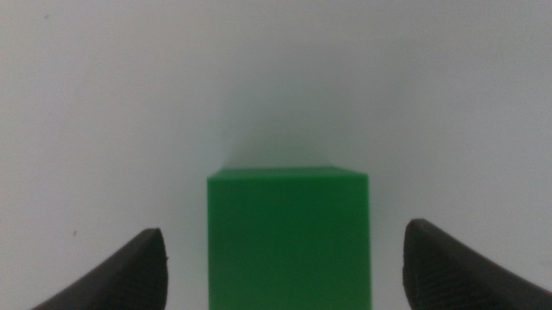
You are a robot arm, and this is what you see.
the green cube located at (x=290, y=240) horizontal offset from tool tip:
1 mm right
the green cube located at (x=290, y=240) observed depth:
134 mm
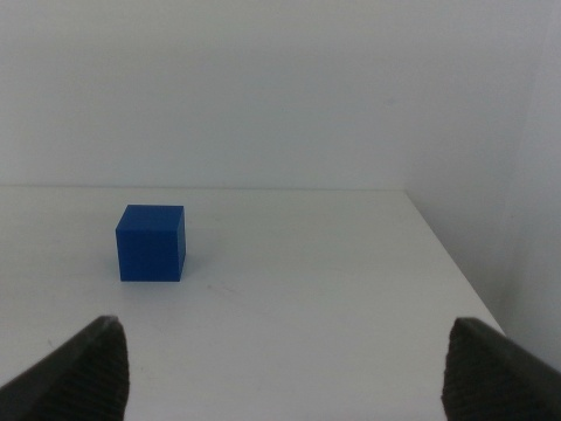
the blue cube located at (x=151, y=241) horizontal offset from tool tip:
101 mm left
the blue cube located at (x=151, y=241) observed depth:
446 mm
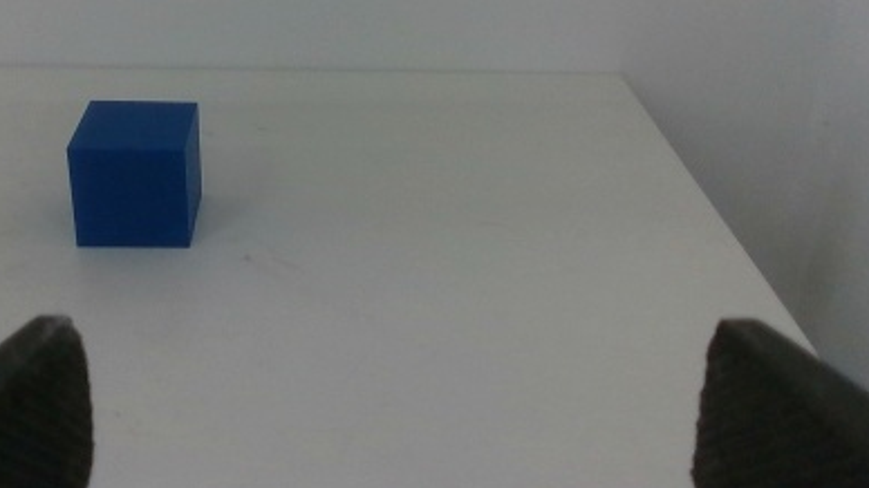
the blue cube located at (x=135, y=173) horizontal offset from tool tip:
102 mm left
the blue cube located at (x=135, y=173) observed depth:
448 mm
